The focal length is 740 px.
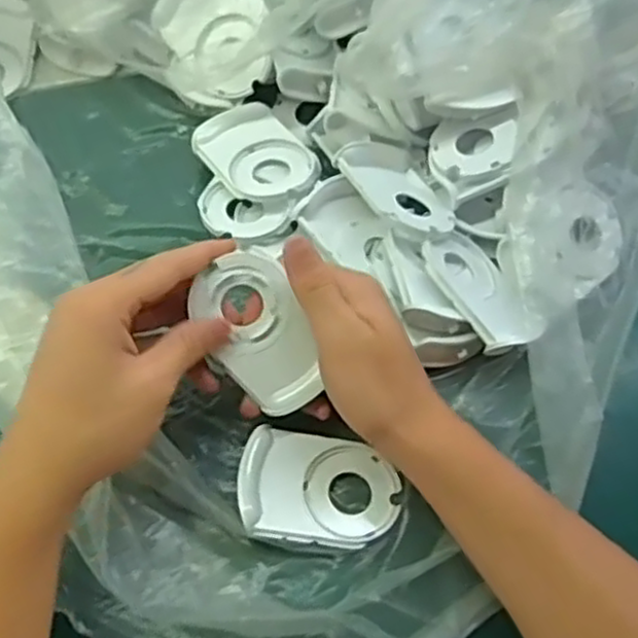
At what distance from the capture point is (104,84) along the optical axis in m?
0.524

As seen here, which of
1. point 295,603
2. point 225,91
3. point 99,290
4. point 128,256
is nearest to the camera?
point 99,290

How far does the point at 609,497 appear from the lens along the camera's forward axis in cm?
38.8

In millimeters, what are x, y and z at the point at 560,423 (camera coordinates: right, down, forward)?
(129, 56, 391)

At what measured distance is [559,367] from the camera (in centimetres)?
40.4

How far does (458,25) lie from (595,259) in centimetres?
17.3

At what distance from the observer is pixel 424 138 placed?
484mm

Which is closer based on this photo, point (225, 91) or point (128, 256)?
point (128, 256)

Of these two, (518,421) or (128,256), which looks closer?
(518,421)

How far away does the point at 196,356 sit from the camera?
36.4 cm

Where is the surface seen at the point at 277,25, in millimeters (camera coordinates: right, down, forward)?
(-25, -177, 452)

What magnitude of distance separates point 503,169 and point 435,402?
16.3 centimetres

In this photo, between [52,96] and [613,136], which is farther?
[52,96]

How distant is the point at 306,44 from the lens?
51.2 cm

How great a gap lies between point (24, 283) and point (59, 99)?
0.180m

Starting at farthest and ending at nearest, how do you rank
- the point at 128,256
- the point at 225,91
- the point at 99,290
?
1. the point at 225,91
2. the point at 128,256
3. the point at 99,290

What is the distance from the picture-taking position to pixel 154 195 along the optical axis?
488 millimetres

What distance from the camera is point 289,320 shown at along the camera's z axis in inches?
15.11

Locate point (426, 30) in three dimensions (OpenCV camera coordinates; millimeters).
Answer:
(68, -181, 467)

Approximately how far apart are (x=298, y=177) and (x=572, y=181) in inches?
6.58

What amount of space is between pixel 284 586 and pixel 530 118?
11.80 inches

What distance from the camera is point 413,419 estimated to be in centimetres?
34.8

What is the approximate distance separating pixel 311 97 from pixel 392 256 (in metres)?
0.145
